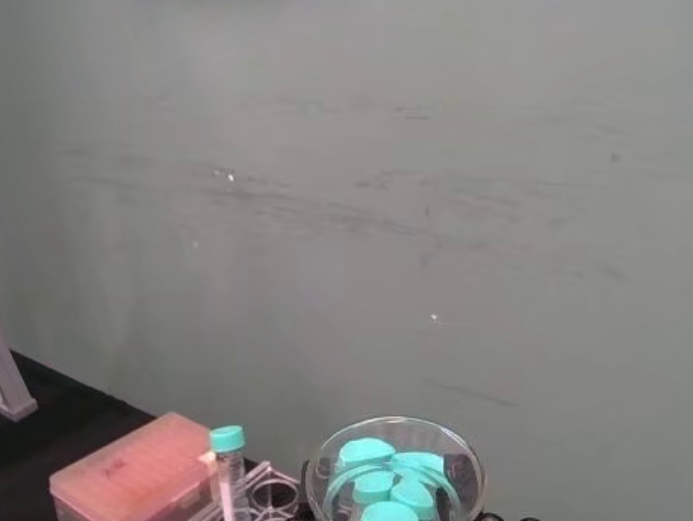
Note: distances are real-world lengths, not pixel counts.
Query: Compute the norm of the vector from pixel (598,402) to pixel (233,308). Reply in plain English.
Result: Pixel (598,402) and pixel (233,308) are 52.5 centimeters apart.
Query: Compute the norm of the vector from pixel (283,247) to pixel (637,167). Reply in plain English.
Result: Pixel (283,247) and pixel (637,167) are 45.1 centimeters apart.
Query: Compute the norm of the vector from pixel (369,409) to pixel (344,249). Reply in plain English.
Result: Pixel (369,409) and pixel (344,249) are 22.7 centimeters apart.
